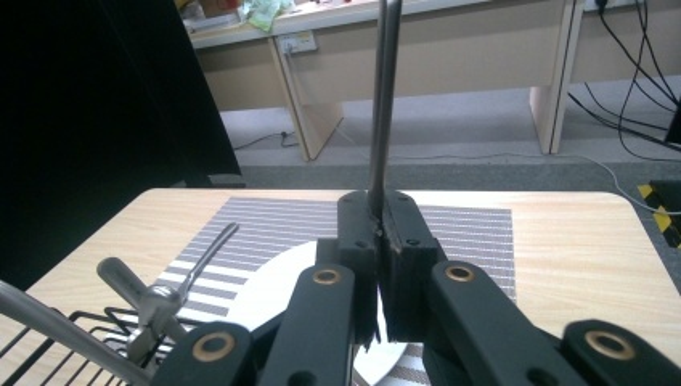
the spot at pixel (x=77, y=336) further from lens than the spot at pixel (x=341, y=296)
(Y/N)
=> Y.
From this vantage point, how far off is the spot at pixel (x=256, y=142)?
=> 2.32 m.
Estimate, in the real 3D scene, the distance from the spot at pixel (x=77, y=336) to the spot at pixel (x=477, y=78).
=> 1.60 m.
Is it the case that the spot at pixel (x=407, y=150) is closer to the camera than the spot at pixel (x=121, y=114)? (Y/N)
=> N.
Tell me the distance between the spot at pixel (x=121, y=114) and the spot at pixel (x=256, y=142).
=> 0.94 m.
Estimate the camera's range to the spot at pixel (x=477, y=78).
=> 1.49 m.
